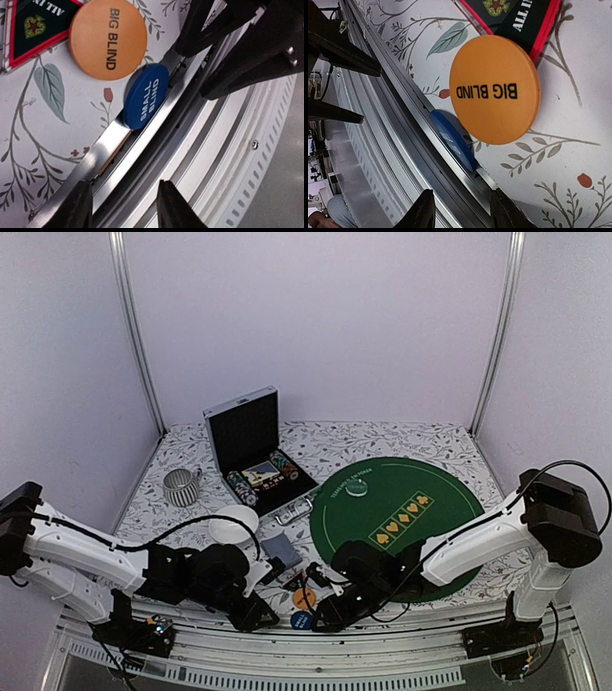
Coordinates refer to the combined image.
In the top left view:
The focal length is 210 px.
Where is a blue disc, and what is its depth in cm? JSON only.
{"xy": [147, 97], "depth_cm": 13.5}
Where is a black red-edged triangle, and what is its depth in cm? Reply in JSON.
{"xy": [33, 19], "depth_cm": 10.3}
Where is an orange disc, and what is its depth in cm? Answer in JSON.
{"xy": [108, 37], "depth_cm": 11.3}
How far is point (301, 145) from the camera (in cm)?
22.5
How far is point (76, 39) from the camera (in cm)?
10.4
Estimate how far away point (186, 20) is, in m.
0.137
